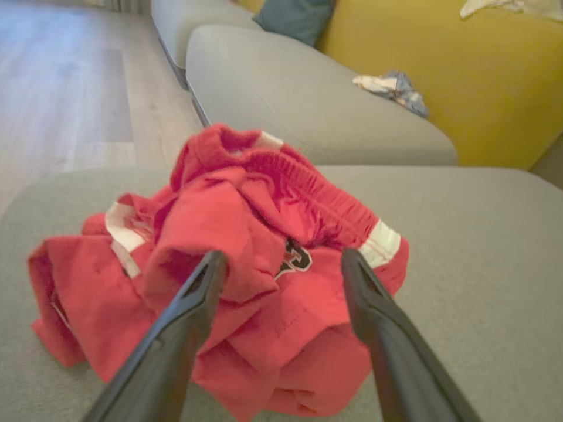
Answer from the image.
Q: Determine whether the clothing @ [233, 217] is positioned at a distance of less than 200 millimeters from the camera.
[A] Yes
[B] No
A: A
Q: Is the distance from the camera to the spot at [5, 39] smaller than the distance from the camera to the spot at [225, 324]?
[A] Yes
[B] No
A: B
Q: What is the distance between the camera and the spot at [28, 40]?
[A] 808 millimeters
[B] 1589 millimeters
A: B
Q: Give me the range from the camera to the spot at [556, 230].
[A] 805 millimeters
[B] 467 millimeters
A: B
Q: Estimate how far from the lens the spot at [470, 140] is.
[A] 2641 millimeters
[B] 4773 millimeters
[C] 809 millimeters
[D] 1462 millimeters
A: C
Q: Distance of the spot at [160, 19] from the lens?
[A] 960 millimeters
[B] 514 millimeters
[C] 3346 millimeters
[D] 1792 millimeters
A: D
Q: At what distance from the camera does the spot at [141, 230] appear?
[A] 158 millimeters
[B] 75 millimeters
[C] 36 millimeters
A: A
